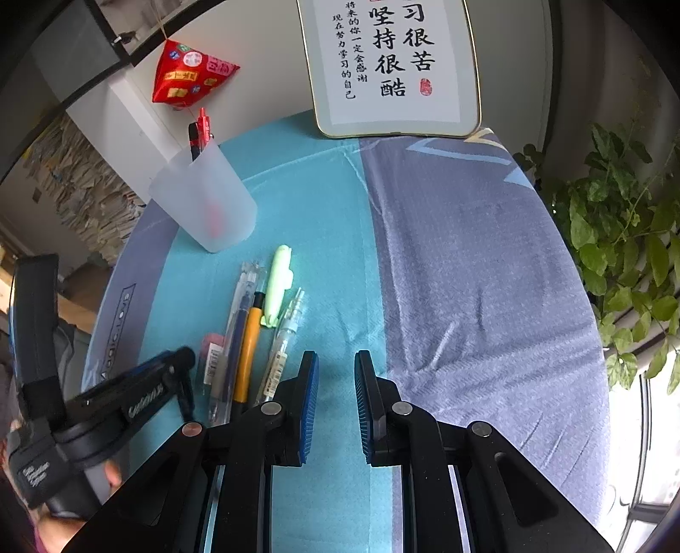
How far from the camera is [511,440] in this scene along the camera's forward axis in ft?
0.33

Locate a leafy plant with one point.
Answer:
(629,255)

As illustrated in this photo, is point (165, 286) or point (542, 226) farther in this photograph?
point (165, 286)

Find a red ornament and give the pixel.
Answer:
[191, 77]

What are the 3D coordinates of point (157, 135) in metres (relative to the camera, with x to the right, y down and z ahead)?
(-0.512, -0.438, 0.511)

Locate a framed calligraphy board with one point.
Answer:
(391, 64)

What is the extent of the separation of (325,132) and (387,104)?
3.30 inches

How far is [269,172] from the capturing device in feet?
0.93

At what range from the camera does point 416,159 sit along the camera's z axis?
22.2 centimetres

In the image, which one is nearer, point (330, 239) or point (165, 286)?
point (330, 239)

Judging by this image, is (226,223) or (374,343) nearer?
(374,343)

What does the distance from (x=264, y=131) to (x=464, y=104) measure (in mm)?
314

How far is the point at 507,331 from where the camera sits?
13.1cm

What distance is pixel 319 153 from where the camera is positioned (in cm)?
27.3

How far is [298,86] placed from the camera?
470 mm

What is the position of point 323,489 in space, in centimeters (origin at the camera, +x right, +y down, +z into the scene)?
(-0.8, 11.4, 11.8)

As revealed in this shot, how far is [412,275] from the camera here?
16.8cm

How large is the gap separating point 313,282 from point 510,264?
141 millimetres

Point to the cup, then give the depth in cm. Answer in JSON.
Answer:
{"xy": [208, 209], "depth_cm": 19.6}

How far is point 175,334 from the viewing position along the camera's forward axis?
0.21m

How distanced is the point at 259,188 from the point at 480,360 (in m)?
0.27
